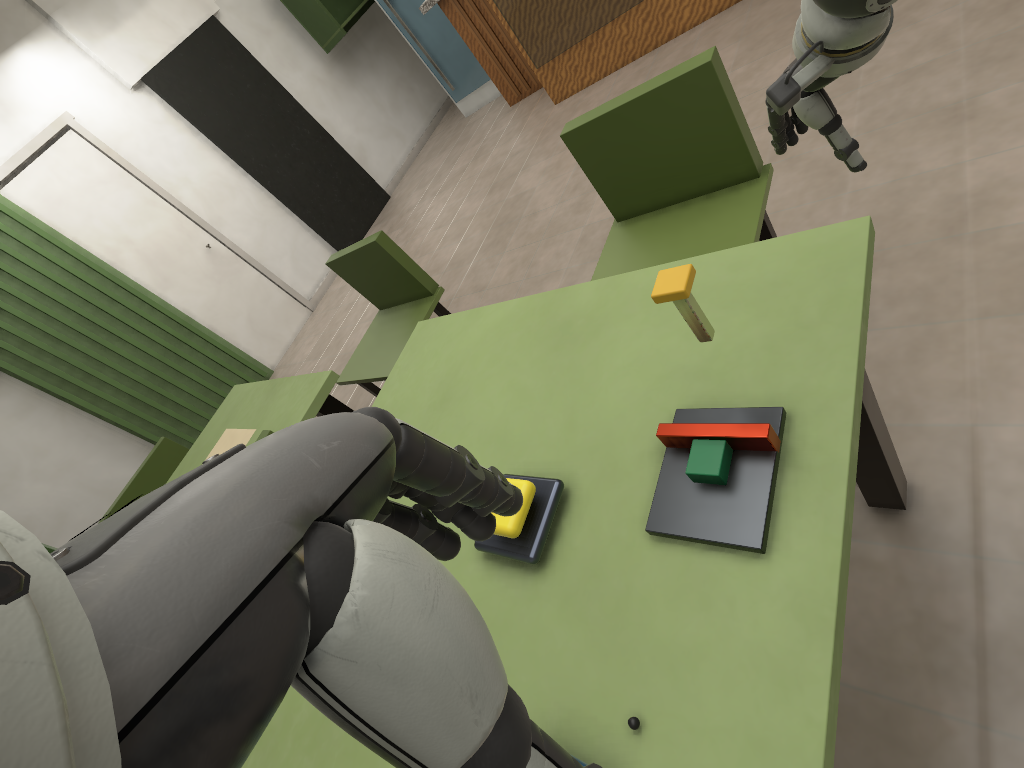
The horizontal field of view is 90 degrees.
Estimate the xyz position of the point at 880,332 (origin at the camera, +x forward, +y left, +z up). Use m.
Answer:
(1.391, -0.996, 0.139)

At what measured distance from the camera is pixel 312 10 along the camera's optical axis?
15.345ft

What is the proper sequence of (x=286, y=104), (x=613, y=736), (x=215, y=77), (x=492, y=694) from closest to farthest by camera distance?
1. (x=492, y=694)
2. (x=613, y=736)
3. (x=215, y=77)
4. (x=286, y=104)

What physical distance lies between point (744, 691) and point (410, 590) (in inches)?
21.91

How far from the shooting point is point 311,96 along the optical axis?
5195mm

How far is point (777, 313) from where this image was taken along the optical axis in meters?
0.72

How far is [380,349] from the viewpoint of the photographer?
7.503ft

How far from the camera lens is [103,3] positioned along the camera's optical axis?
3959 millimetres

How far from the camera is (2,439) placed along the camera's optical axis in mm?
3490

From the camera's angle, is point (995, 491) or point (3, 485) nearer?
point (995, 491)

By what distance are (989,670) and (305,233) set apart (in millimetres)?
5441

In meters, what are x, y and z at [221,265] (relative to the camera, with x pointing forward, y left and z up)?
(4.468, 2.522, 1.029)

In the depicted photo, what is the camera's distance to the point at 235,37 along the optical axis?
15.431 ft

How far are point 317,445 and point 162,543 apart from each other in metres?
0.03

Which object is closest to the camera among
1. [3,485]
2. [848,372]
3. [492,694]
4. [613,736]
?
[492,694]

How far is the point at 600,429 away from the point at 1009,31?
2131mm

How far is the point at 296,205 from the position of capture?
493.3 centimetres

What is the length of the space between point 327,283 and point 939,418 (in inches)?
196.77

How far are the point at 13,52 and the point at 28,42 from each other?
0.442 ft

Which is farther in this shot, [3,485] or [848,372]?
[3,485]

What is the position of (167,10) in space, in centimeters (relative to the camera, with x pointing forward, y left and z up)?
(426.4, 285.5, 309.5)

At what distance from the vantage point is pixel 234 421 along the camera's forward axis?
203.4 cm

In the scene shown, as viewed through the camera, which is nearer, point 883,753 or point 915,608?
point 883,753
